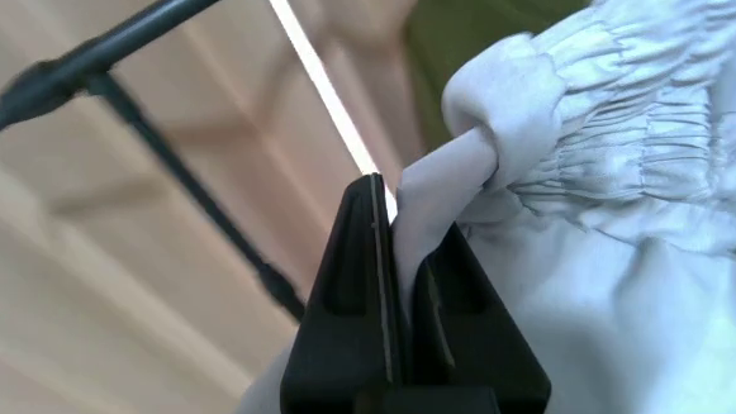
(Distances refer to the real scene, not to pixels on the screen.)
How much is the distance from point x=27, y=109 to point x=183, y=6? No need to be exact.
157 mm

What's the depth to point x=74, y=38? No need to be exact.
427 mm

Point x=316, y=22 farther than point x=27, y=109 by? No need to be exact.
160 mm

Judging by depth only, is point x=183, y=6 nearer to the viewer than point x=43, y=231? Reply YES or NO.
YES

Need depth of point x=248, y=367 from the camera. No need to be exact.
824 mm

